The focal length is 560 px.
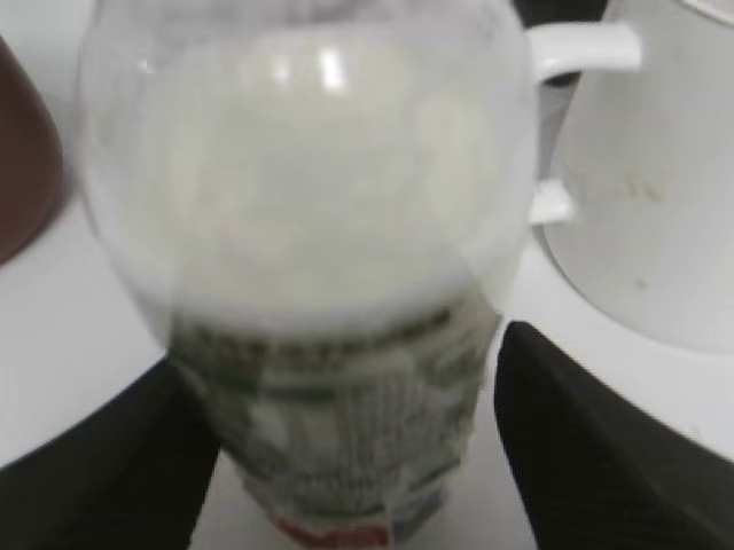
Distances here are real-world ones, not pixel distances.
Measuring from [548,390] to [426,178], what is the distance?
0.395 feet

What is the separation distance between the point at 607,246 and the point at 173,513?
119 mm

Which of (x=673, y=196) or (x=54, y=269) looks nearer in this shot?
(x=673, y=196)

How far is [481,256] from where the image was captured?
190 mm

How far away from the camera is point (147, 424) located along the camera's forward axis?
0.09 meters

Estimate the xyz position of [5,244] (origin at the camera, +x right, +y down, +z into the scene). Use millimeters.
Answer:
(-115, -3, 179)

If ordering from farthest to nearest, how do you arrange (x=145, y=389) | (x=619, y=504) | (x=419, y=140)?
(x=419, y=140)
(x=145, y=389)
(x=619, y=504)

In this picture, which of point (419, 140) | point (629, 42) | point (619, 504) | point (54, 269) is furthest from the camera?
point (419, 140)

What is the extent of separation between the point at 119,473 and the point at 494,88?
8.01 inches

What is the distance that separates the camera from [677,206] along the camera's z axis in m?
0.13

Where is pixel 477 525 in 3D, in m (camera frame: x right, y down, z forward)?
(0.024, 0.061, 0.128)

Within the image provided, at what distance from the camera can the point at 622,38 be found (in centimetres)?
12.3

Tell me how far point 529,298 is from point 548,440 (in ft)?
0.24

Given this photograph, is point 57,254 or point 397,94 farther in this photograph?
point 397,94

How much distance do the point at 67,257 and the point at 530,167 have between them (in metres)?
0.16

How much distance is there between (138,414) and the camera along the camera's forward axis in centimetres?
8.7

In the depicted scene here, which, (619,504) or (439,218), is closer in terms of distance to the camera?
(619,504)

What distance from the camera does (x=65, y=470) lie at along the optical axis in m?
0.07

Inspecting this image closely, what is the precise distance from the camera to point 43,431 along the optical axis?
14.4 centimetres

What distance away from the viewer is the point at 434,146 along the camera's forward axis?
8.46 inches

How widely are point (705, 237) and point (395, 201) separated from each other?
0.326 ft

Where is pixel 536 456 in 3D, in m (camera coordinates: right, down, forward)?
(0.030, 0.037, 0.104)

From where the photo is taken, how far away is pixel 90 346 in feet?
0.52
